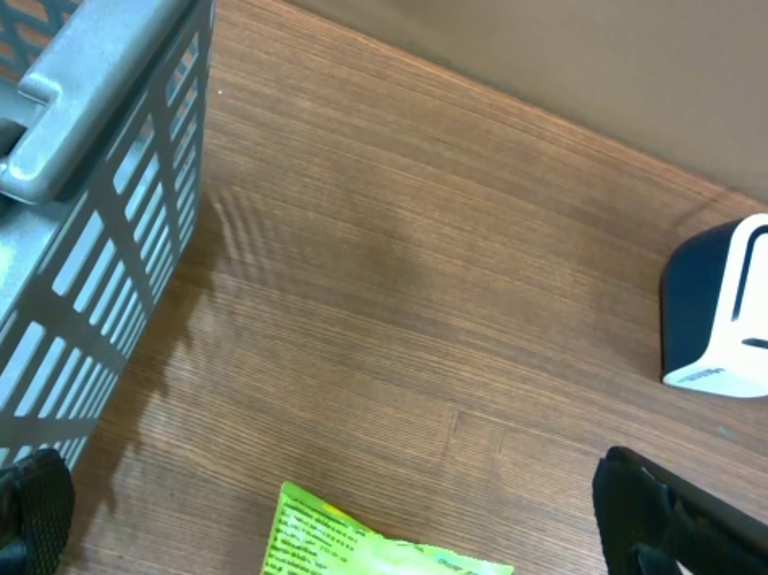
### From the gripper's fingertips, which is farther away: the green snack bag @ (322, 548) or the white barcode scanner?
The white barcode scanner

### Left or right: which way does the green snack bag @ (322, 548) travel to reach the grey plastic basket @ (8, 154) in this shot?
Left

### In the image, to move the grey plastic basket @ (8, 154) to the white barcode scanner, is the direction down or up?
Down

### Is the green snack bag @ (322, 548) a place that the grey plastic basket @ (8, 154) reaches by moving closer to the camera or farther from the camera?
Farther

